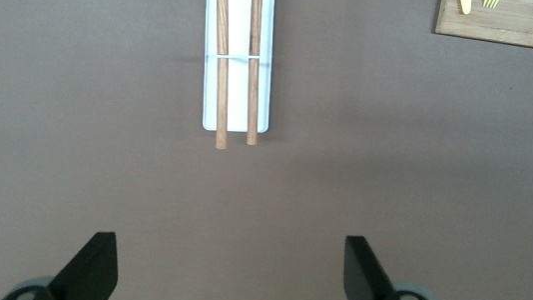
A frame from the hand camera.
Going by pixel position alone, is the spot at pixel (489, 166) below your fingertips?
No.

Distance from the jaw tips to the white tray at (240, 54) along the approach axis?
About 40.0cm.

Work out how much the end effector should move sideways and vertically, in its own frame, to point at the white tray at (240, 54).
Left: 1.3cm / up: 10.9cm.

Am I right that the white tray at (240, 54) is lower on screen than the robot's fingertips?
No.

